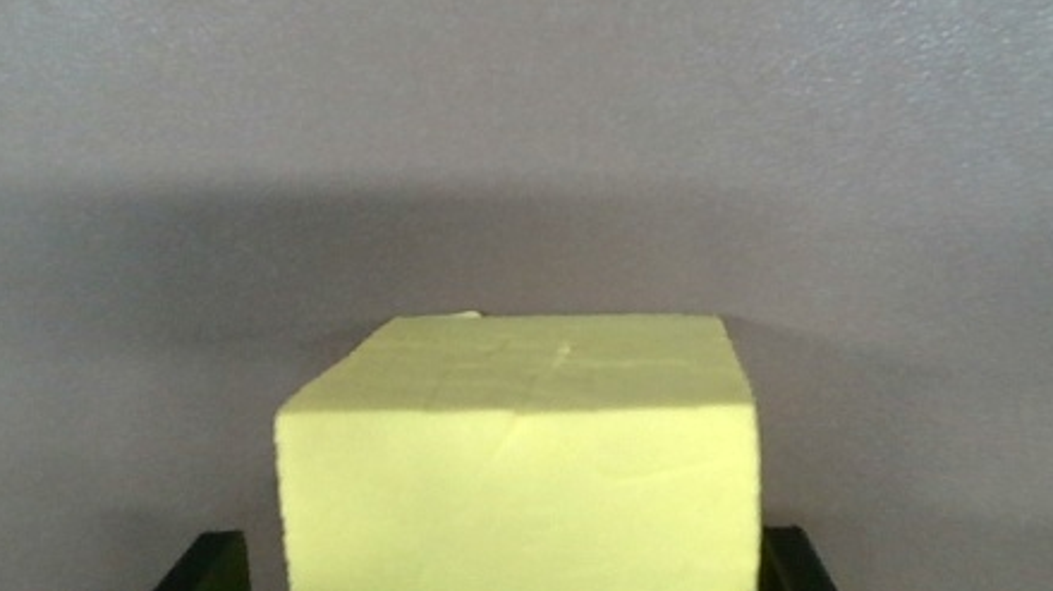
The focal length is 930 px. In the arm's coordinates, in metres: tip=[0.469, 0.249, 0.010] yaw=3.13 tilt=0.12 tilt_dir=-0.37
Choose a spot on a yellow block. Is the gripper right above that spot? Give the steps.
Yellow block: at (520, 494)
Going straight down, the gripper lands at: (504, 546)
Gap right in the image ≈ 0.011 m
Gap up in the image ≈ 0.026 m
Image right, in the arm's axes = (cos(yaw), sin(yaw)) = (cos(3.13), sin(3.13)) = (-1.000, 0.012)
Image up, in the arm's axes = (-sin(yaw), cos(yaw)) = (-0.012, -1.000)
Move = gap right × image right + gap up × image up = 0.011 × (-1.000, 0.012) + 0.026 × (-0.012, -1.000) = (-0.011, -0.026) m
Target = tip + move = (0.469, 0.249) + (-0.011, -0.026) = (0.458, 0.223) m
Distance to move = √((-0.011)² + (-0.026)²) = 0.028 m
Lined up (within 0.02 m)? 0.028 ≥ 0.02, so no
